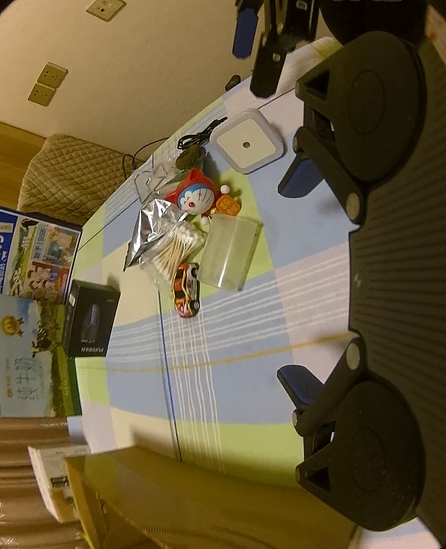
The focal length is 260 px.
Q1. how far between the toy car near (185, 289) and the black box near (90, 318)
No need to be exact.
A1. They're about 8 in apart.

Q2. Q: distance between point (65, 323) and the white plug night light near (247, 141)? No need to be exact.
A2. Looks like 15 in.

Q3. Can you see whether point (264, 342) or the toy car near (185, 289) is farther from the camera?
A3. The farther one is the toy car near (185, 289).

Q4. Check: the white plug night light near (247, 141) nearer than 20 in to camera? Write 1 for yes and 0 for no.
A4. 1

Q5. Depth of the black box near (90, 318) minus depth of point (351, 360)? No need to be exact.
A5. Roughly 13 in farther from the camera.

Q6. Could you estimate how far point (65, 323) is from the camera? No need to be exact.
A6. Depth: 15 in.

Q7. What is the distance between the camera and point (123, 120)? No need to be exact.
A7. Its depth is about 30 in.

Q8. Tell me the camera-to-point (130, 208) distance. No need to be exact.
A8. Estimated at 17 in.

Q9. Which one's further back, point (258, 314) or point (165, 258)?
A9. The more distant is point (165, 258).

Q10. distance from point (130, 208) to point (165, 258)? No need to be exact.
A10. The distance is about 7 in.

